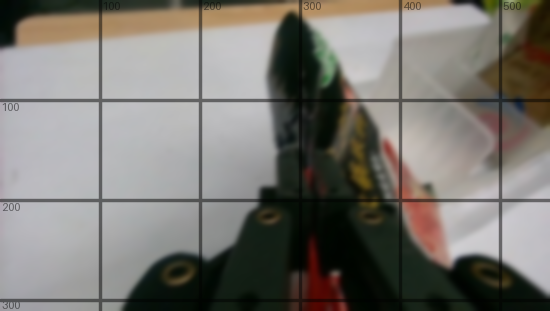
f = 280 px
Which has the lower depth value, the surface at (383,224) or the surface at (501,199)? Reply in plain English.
Of the surface at (383,224) and the surface at (501,199), nearest the camera position is the surface at (383,224).
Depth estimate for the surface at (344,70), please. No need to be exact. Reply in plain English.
As far as I can tell, the surface at (344,70) is 14 inches from the camera.
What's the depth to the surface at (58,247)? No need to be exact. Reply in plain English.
The surface at (58,247) has a depth from the camera of 7 inches.
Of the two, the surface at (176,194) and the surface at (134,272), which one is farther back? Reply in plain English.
Between the surface at (176,194) and the surface at (134,272), the object deeper in the scene is the surface at (176,194).
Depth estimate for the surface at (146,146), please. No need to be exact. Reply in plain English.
The surface at (146,146) appears at a camera distance of 10 inches.
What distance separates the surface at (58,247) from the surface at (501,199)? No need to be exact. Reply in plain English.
Straight-line distance, the surface at (58,247) to the surface at (501,199): 15 inches.
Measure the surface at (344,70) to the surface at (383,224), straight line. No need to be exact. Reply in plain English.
The Euclidean distance from the surface at (344,70) to the surface at (383,224) measures 13 inches.
